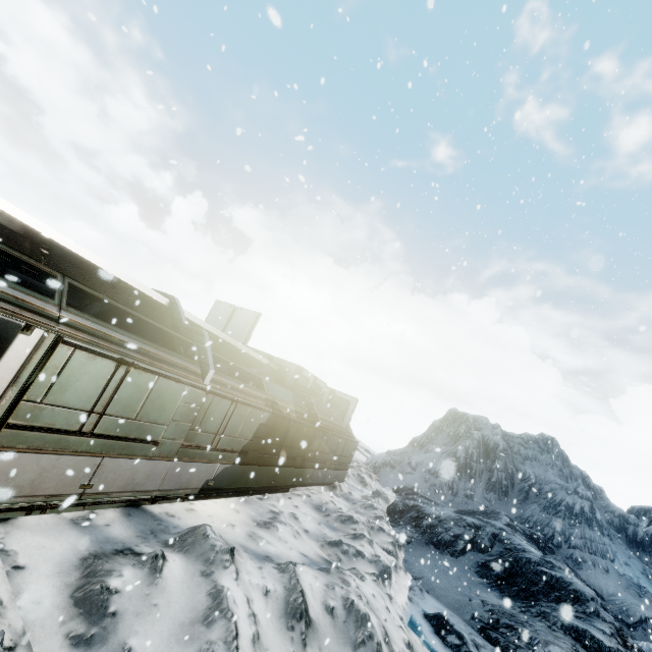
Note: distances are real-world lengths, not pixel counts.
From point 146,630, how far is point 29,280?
12.7m

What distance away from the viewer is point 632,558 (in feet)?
89.8

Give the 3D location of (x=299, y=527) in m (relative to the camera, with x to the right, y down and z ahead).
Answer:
(-0.91, 6.77, 10.98)

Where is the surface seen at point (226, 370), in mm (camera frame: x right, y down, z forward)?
(-5294, 2362, 17375)

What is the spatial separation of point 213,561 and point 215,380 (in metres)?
4.26

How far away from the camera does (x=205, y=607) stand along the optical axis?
5.19 metres

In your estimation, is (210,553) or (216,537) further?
(216,537)

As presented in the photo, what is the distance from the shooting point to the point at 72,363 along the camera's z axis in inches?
214

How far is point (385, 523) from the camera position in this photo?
1602cm

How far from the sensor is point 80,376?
5598 millimetres

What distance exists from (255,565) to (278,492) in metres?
6.23

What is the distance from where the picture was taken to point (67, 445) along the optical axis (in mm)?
5703

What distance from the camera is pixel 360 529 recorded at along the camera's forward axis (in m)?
12.7

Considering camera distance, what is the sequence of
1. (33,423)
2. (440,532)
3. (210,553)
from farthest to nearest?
(440,532), (210,553), (33,423)

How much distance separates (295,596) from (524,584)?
484 inches

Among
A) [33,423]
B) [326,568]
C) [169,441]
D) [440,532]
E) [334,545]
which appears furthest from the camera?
[440,532]

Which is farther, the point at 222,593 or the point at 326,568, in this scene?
the point at 326,568

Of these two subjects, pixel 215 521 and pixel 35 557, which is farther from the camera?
pixel 215 521

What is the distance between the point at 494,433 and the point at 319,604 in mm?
33006

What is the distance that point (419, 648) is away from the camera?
321 inches

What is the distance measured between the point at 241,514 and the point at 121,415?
5045 mm

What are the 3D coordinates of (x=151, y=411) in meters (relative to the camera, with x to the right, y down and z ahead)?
(-3.74, 1.82, 6.97)

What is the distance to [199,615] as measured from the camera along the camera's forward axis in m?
5.04
